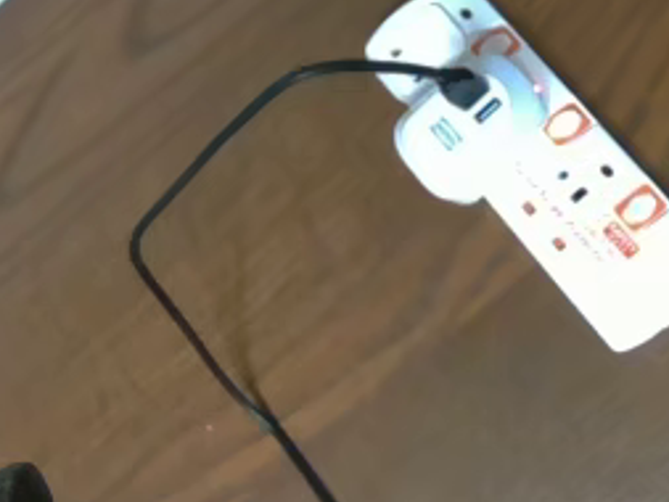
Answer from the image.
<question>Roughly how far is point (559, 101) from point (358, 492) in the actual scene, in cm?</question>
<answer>22.5 cm.</answer>
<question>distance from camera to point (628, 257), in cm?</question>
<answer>38.3 cm.</answer>
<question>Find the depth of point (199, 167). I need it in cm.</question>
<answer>51.0 cm.</answer>
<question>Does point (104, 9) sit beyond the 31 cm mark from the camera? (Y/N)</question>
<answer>Y.</answer>
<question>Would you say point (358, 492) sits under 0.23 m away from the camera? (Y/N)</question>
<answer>N.</answer>
